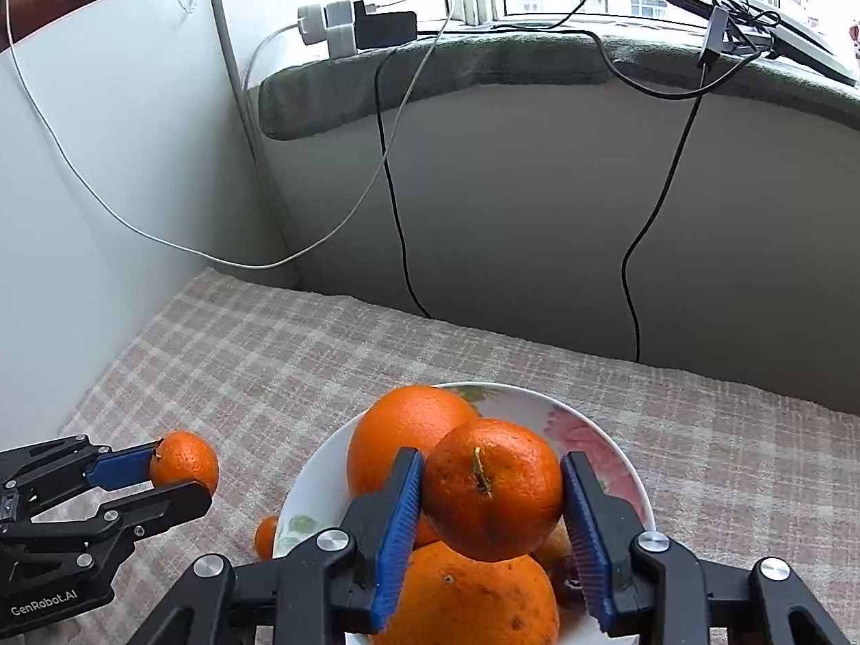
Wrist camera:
Q: Who is nearer to the camera, the plate or the orange near (492, 483)? Reply in plain English.
A: The orange, by the look of it.
Q: Check whether the width of the orange near (492, 483) is under 2 cm. Answer yes or no.
A: no
Q: How far are the orange near (492, 483) and the plate near (318, 501) from each other? Reply in plain English.
A: Approximately 13.9 cm.
